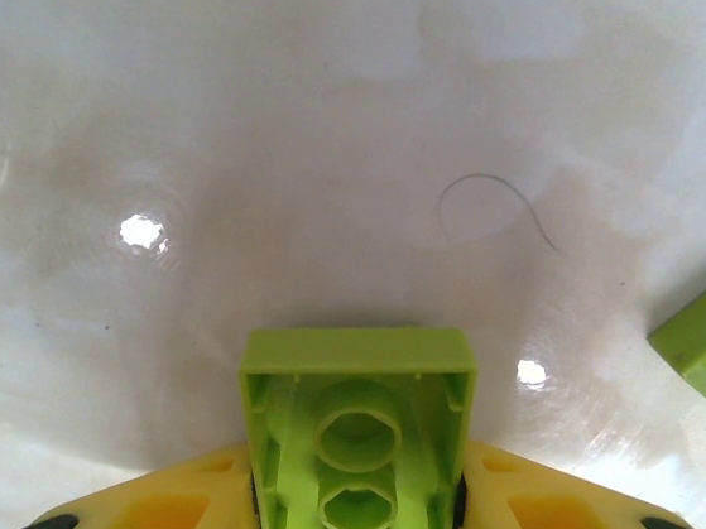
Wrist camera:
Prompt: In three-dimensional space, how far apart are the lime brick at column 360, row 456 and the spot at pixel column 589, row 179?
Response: approx. 5.2 centimetres

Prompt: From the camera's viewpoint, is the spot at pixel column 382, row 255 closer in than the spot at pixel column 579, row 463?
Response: yes

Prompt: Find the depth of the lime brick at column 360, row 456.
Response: approx. 7.4 centimetres

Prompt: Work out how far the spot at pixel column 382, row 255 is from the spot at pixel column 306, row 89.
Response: approx. 2.6 centimetres

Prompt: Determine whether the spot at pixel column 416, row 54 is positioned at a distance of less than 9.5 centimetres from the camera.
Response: yes

